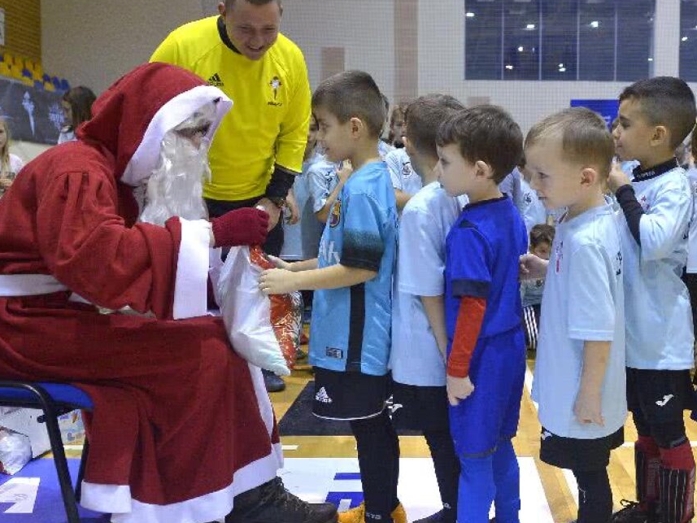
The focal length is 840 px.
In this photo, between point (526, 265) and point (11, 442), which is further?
point (11, 442)

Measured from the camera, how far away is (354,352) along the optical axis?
2.37 m

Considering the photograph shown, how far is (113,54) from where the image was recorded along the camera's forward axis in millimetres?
11209

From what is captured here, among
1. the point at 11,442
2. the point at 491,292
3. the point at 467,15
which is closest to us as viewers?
the point at 491,292

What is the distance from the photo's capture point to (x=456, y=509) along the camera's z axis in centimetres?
245

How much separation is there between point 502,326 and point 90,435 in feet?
3.74

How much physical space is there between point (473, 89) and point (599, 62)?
1.60 meters

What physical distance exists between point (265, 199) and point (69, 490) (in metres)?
1.68

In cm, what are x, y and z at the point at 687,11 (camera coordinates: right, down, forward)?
(401, -296, 978)

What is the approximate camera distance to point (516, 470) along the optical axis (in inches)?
95.0

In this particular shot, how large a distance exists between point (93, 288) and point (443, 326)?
0.92 m

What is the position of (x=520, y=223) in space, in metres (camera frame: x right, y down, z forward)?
(0.48, -0.11, 2.32)

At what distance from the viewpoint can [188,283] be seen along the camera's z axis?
228 centimetres

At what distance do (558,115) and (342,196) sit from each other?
0.63 metres

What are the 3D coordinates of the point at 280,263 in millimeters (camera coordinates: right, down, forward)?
(-212, 5, 2679)

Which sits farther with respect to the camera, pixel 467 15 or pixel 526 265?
pixel 467 15

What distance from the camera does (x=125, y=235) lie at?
2.20 meters

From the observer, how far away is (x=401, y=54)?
32.5ft

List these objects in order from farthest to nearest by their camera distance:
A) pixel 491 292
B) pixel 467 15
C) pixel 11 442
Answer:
pixel 467 15, pixel 11 442, pixel 491 292

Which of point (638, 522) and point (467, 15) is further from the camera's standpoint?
point (467, 15)

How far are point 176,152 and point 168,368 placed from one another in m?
0.62

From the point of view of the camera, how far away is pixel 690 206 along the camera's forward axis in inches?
87.9

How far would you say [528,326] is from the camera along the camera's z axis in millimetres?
5473
